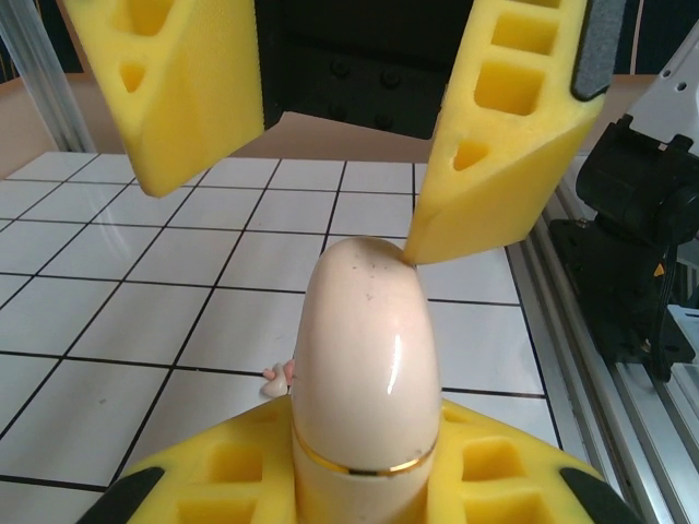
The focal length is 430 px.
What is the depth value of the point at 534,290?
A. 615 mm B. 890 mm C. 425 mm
C
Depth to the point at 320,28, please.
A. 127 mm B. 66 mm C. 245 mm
A
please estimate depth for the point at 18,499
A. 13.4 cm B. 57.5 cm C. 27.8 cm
C
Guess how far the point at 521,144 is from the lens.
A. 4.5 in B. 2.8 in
B
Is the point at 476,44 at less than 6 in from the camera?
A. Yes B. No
A
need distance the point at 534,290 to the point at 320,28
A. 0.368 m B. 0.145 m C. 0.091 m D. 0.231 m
A
